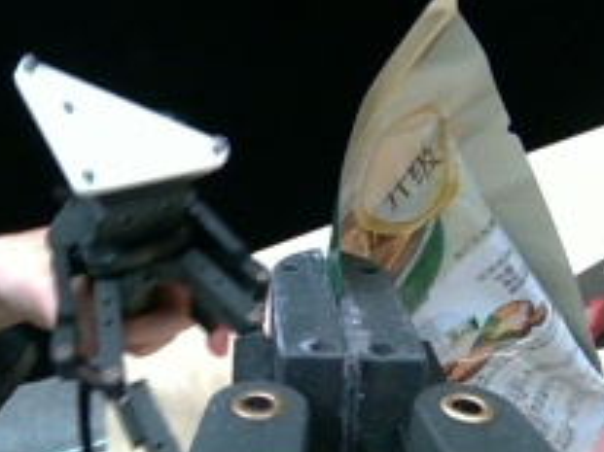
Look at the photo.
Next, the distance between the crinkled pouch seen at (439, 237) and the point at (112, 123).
roughly 16.5 centimeters

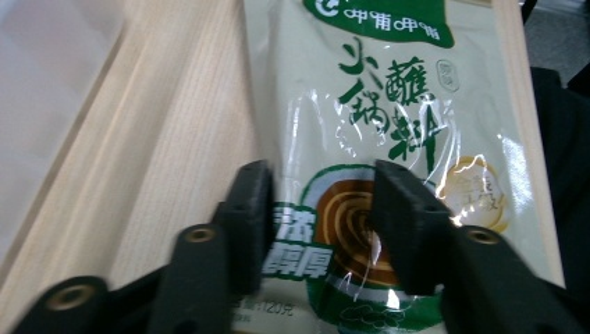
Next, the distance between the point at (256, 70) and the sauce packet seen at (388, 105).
roughly 5.7 centimeters

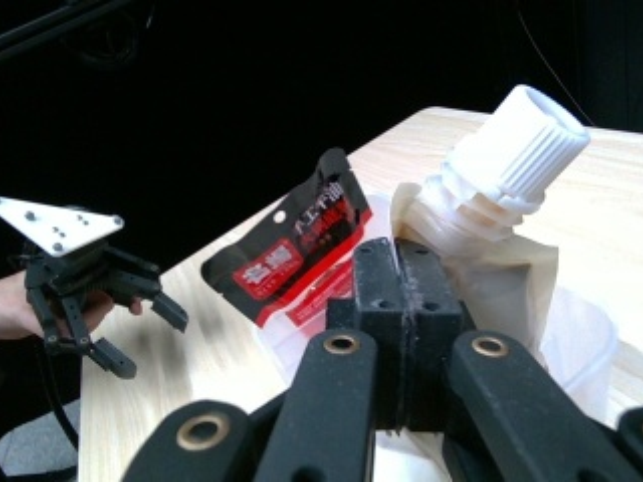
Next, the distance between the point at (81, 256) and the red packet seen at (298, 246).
roughly 20.8 centimeters

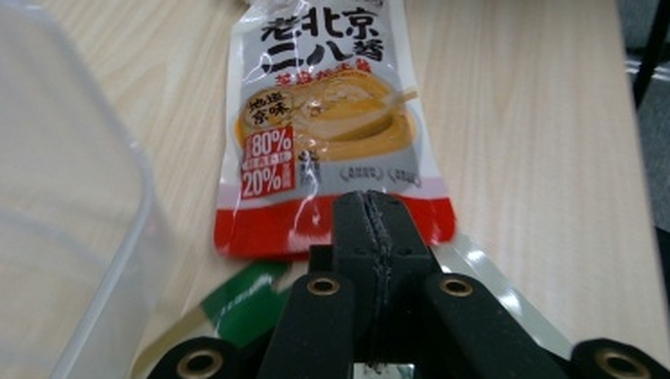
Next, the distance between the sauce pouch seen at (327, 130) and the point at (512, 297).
roughly 9.7 centimeters

